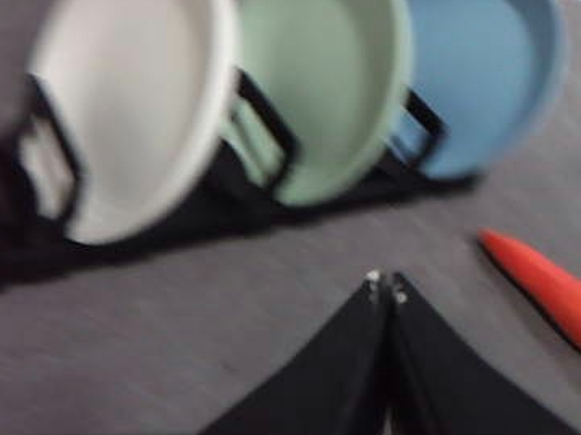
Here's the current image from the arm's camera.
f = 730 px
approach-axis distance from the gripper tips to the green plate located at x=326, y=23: 0.44 m
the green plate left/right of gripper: left
